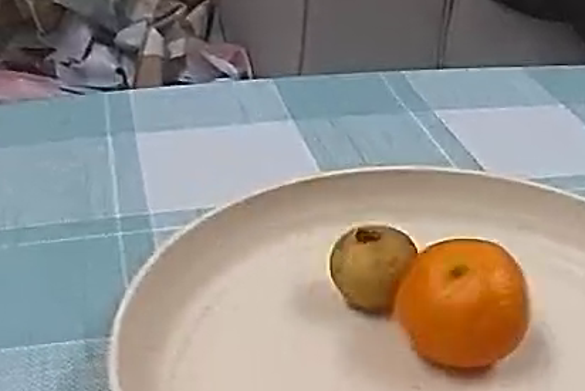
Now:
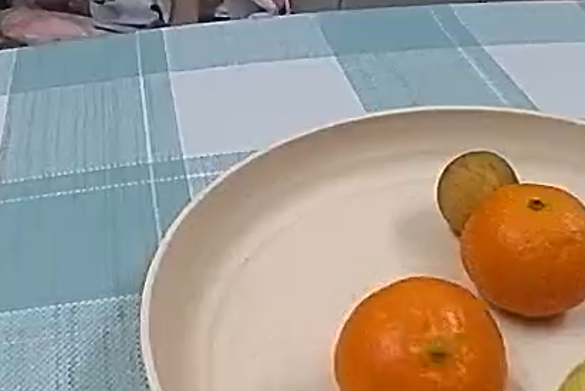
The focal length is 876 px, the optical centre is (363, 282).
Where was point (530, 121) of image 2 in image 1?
[475, 180]
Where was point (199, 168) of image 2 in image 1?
[163, 222]
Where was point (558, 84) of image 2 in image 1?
[504, 146]
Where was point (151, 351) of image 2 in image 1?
[119, 388]
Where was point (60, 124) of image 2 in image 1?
[32, 178]
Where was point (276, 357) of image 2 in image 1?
out of view
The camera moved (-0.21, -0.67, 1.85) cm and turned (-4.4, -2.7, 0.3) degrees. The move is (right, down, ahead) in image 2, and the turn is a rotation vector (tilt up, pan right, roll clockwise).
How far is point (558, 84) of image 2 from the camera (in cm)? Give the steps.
In image 1: (504, 146)
Lens distortion: too large to triangulate
Depth by eye ~ 38.2 cm
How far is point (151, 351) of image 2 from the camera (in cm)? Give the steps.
In image 1: (119, 388)
Lens distortion: too large to triangulate
Depth by eye ~ 20.1 cm
